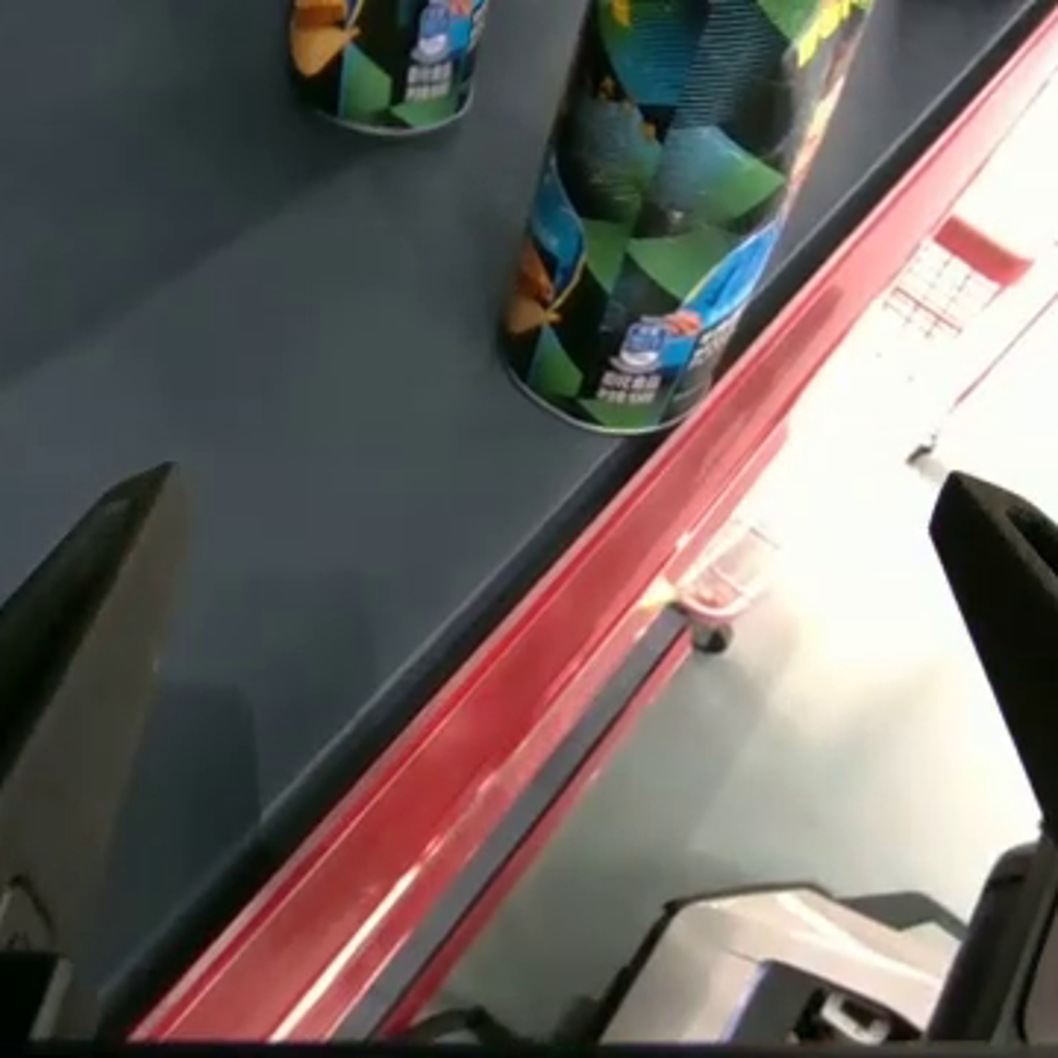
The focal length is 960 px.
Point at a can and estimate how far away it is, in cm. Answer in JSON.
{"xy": [703, 92], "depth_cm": 19.5}
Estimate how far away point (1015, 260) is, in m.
0.69
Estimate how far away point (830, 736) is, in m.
1.27
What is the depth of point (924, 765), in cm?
128.5
